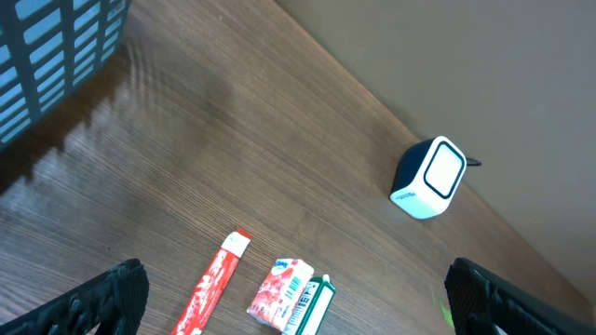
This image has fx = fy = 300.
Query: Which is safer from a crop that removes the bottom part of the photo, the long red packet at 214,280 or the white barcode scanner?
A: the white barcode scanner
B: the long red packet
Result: A
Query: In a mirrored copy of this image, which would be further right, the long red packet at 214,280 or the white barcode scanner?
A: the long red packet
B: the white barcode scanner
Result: A
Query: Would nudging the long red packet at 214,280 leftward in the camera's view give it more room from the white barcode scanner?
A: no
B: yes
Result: B
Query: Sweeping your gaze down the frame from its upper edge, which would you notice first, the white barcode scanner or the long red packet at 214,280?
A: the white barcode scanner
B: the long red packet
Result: A
